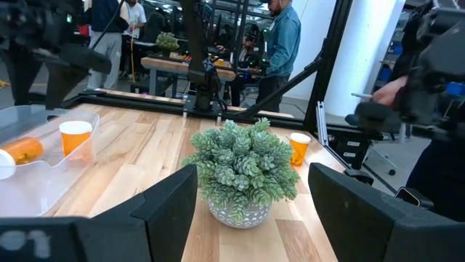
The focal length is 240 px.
> How far ahead of the fingertips, in the direction they point, is the white cap at (9, 171)?
1. 6 centimeters
2. 12 centimeters
2
> Lateral offset, tool tip to the white cap at (9, 171)?
1. left by 25 centimeters
2. right by 25 centimeters
1
